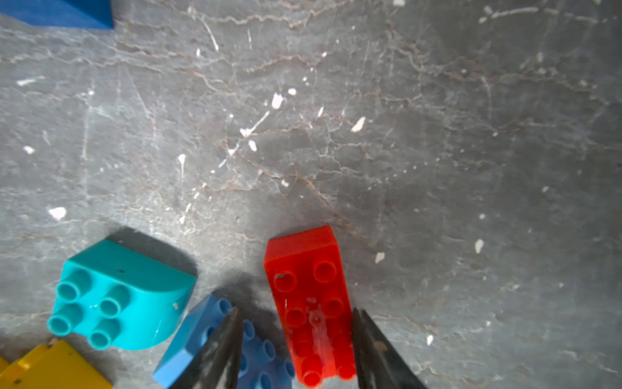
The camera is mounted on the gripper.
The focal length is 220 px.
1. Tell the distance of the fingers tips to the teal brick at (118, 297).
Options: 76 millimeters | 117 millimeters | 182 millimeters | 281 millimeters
76 millimeters
